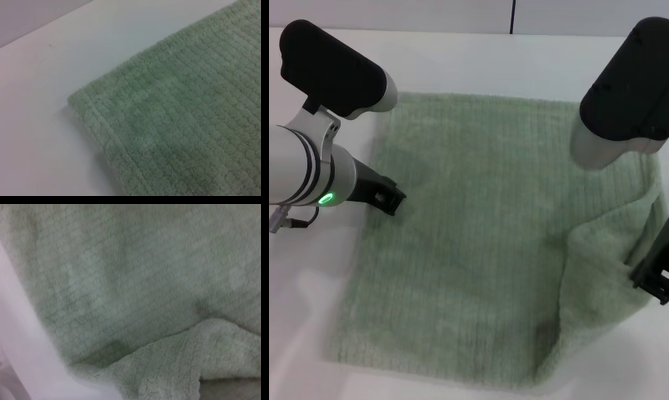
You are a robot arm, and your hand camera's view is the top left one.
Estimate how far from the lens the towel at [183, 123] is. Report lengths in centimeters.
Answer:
23.1 centimetres
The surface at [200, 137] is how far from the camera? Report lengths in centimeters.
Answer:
22.3 centimetres
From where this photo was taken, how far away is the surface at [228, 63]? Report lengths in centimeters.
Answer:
26.4 centimetres
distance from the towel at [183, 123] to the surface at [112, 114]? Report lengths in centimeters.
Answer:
6.8 centimetres
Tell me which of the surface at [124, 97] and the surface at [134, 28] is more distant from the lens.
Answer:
The surface at [134, 28]
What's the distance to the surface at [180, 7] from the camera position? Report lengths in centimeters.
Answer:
32.9 centimetres
